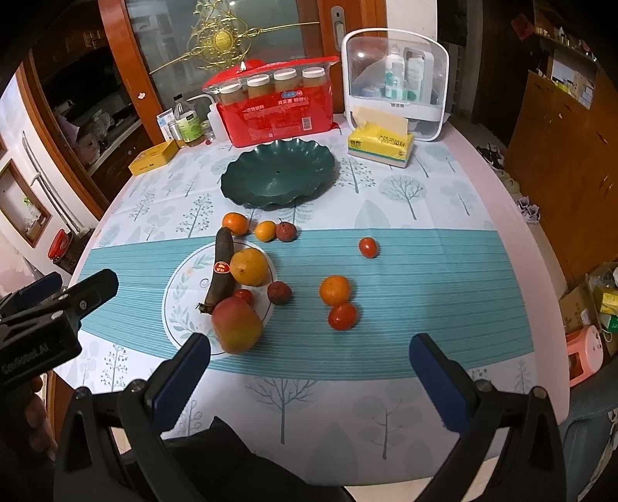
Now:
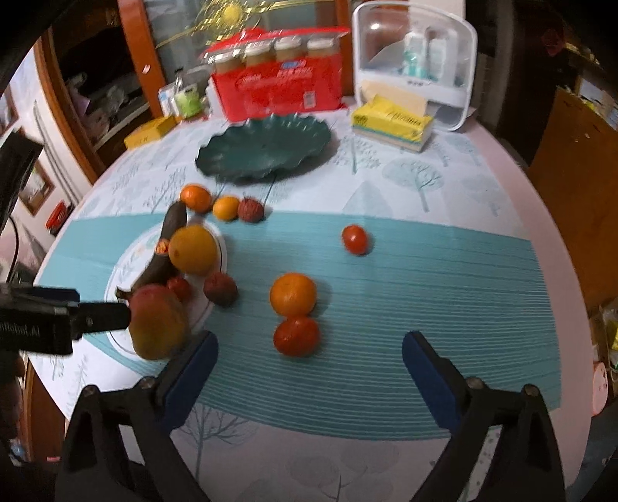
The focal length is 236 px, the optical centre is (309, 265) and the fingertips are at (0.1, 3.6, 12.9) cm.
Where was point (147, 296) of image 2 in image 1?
[229, 306]
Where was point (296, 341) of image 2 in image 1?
[344, 320]
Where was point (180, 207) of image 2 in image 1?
[227, 233]
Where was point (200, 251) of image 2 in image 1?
[259, 268]
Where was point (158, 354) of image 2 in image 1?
[246, 348]
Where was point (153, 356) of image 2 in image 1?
[240, 351]
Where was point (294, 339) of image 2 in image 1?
[342, 319]
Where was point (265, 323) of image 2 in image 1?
[315, 313]
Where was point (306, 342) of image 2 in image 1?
[350, 320]
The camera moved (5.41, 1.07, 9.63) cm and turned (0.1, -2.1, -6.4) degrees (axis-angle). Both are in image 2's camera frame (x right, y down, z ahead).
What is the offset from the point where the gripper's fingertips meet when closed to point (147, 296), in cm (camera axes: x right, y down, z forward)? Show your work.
Same point in image 1: (229, 306)
Lens distortion: too large to triangulate
Estimated depth ~ 16.9 cm
Right of the camera ~ -14.1 cm
Down from the camera ~ 2.7 cm
From the fingertips = (right, down, depth) - fingertips = (-14.1, 2.7, 16.9) - (0.1, 3.6, 12.9) = (-14.2, -0.9, 4.0) cm
If I closed now, would that point be between the fingertips? no
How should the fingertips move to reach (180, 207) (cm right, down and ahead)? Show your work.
Same point in image 1: (227, 233)
Lens distortion: too large to triangulate
Estimated depth ~ 26.1 cm
Right of the camera ~ -16.4 cm
Down from the camera ~ -7.3 cm
From the fingertips = (right, down, depth) - fingertips = (-16.4, -7.3, 26.1) - (0.1, 3.6, 12.9) = (-16.5, -10.9, 13.2) cm
If I closed now, would that point be between the fingertips? no
